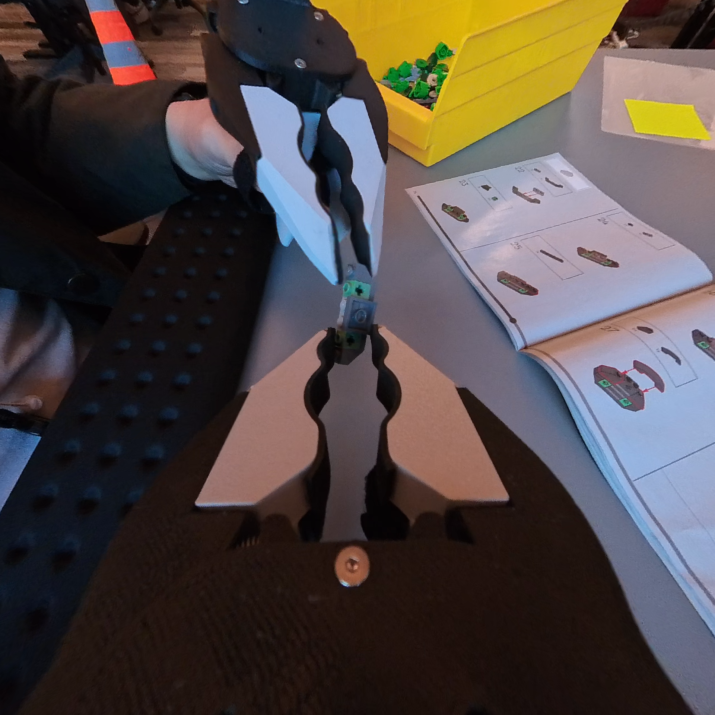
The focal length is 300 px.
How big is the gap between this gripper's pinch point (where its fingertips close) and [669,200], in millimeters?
352

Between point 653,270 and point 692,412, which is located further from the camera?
point 653,270

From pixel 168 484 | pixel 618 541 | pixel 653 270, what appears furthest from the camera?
pixel 653 270

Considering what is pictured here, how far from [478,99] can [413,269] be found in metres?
0.183

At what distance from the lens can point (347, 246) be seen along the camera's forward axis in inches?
10.30

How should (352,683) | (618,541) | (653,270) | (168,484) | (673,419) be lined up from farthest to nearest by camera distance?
(653,270)
(673,419)
(618,541)
(168,484)
(352,683)

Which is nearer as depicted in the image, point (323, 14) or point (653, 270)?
point (323, 14)

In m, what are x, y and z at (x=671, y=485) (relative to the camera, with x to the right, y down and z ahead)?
(0.174, 0.071, 0.166)

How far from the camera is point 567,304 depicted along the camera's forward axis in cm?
22.3

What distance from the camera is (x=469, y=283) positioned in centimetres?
24.1

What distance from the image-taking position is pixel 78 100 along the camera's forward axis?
240 mm

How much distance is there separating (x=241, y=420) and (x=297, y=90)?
7.05 inches

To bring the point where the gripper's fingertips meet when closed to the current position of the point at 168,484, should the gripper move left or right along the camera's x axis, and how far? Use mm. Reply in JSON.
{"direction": "left", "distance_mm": 41}

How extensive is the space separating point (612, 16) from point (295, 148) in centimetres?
43.3

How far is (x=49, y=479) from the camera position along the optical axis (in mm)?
155

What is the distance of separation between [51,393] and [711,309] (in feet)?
1.531

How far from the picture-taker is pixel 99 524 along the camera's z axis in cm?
14.5

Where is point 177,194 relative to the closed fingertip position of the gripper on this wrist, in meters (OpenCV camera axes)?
(-0.155, -0.129, 0.108)

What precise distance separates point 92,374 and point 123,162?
0.602 feet

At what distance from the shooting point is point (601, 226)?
26.7cm

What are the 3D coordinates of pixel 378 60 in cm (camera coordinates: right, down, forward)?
(2.7, -38.5, 38.9)

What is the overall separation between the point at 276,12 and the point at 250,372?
0.653ft

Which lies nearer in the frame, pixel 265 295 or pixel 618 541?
pixel 618 541

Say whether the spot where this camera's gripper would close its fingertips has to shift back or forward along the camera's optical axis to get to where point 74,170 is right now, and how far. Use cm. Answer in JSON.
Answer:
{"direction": "forward", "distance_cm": 10.2}

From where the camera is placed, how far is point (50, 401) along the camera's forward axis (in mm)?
215

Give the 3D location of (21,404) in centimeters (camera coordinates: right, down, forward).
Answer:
(-22.2, 3.1, 19.8)

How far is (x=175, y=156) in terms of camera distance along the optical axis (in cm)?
23.9
